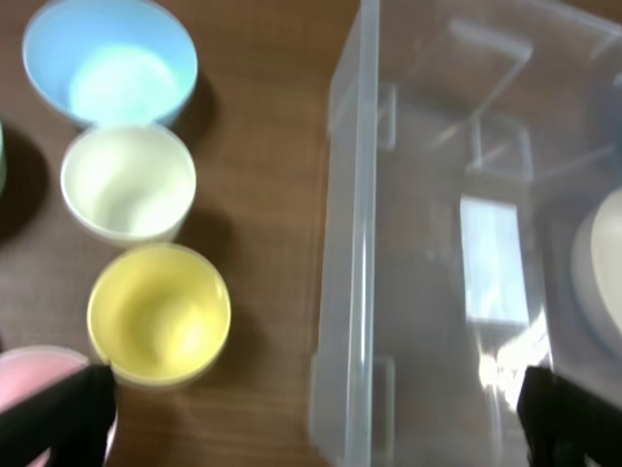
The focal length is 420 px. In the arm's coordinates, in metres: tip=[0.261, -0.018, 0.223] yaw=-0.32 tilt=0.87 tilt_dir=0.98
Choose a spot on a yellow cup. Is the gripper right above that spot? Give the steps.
Yellow cup: at (158, 304)
Going straight down, the gripper lands at: (222, 392)
Error right in the picture: about -0.052 m
Error up in the picture: about 0.061 m
Picture right, in the arm's axes = (cos(yaw), sin(yaw)) = (cos(-0.32), sin(-0.32)) = (0.949, -0.315)
Picture up, in the arm's axes = (-sin(yaw), cos(yaw)) = (0.315, 0.949)
Move = error right * picture right + error up * picture up = -0.052 * (0.949, -0.315) + 0.061 * (0.315, 0.949) = (-0.030, 0.074) m
Goal = tip + move = (0.261, -0.018) + (-0.030, 0.074) = (0.231, 0.056) m
Distance to move = sqrt((-0.030)^2 + 0.074^2) = 0.080 m
Lined up (within 0.02 m)? 0.080 >= 0.02, so no
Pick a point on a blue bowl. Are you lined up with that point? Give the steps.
Blue bowl: at (109, 59)
Going straight down, the gripper lands at: (222, 392)
Error right in the picture: about -0.120 m
Error up in the picture: about 0.267 m
Picture right, in the arm's axes = (cos(yaw), sin(yaw)) = (cos(-0.32), sin(-0.32)) = (0.949, -0.315)
Picture up, in the arm's axes = (-sin(yaw), cos(yaw)) = (0.315, 0.949)
Move = error right * picture right + error up * picture up = -0.120 * (0.949, -0.315) + 0.267 * (0.315, 0.949) = (-0.030, 0.291) m
Goal = tip + move = (0.261, -0.018) + (-0.030, 0.291) = (0.231, 0.273) m
Distance to move = sqrt((-0.030)^2 + 0.291^2) = 0.293 m
Lined up (within 0.02 m)? 0.293 >= 0.02, so no
